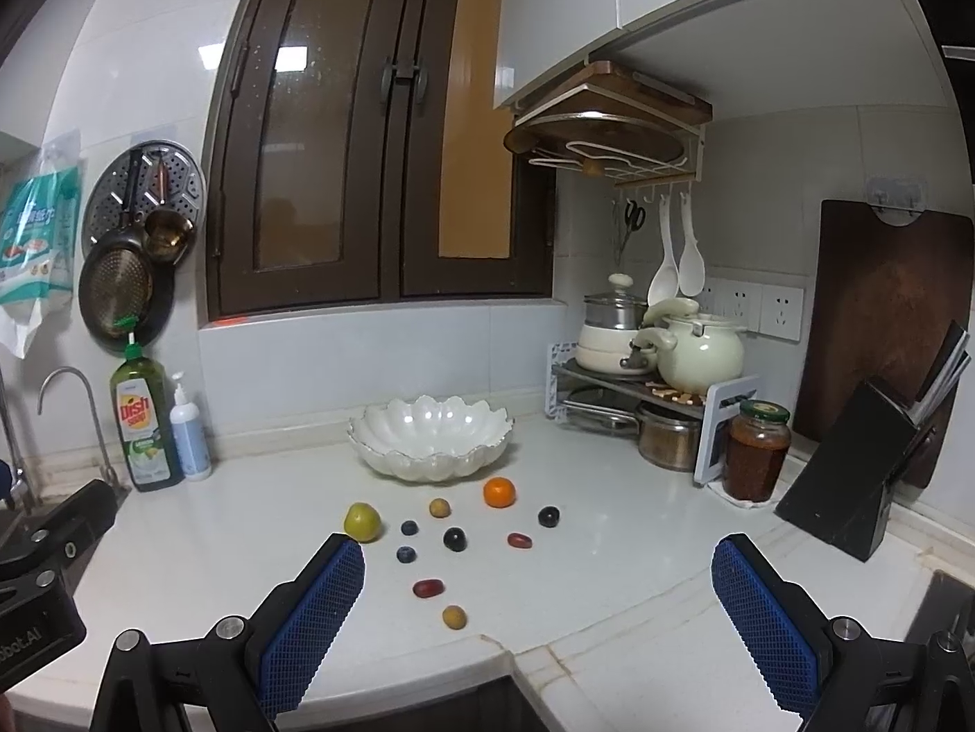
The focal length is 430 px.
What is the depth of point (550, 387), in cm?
90.7
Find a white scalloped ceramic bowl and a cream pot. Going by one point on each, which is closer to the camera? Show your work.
White scalloped ceramic bowl: at (433, 440), depth ≈ 78.2 cm
Cream pot: at (699, 347), depth ≈ 65.5 cm
Compare the depths: 65.5 < 78.2
Closer to the camera: cream pot
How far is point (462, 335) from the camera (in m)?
0.851
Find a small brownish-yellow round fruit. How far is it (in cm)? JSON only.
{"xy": [453, 616], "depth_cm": 36.6}
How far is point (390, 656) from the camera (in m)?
0.322
